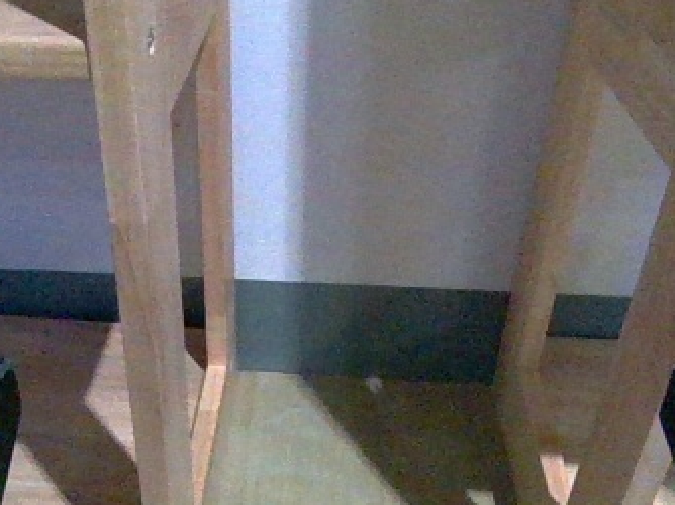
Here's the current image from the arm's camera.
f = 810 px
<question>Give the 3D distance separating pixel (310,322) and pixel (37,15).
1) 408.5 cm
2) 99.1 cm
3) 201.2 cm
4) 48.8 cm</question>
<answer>4</answer>
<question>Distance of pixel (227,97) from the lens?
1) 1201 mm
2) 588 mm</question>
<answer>2</answer>
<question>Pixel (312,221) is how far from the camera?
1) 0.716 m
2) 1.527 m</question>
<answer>1</answer>
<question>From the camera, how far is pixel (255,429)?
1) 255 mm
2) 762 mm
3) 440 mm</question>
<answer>2</answer>
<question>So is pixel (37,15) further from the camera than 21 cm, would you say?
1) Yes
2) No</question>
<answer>1</answer>
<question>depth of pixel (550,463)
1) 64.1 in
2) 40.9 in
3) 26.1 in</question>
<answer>3</answer>
